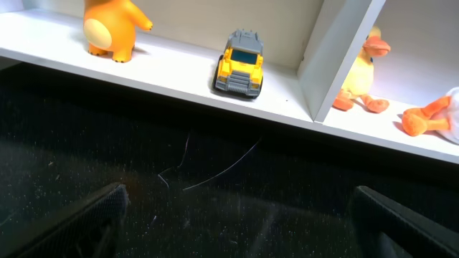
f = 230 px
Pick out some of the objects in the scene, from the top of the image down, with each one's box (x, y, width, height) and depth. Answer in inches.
1. orange toy figure: [84, 0, 69, 62], 11.6 in
2. yellow plush duck: [333, 27, 58, 86], 13.6 in
3. yellow toy truck: [213, 29, 51, 70], 11.2 in
4. orange toy figure: [402, 87, 57, 57], 12.3 in

